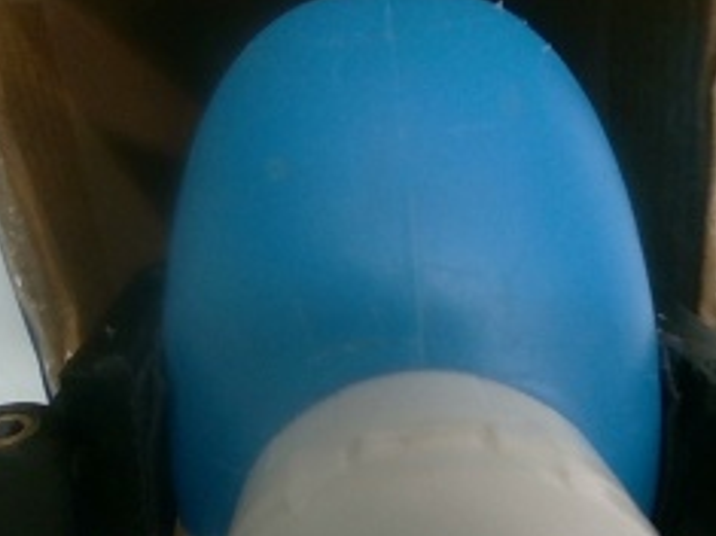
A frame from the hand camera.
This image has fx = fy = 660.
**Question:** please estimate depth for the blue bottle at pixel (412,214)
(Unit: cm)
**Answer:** 7.4 centimeters

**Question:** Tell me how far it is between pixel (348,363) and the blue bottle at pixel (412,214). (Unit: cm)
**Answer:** 1.8 centimeters

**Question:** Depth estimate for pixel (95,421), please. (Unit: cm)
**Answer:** 7.1 centimeters

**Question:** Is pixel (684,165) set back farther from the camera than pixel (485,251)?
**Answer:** yes

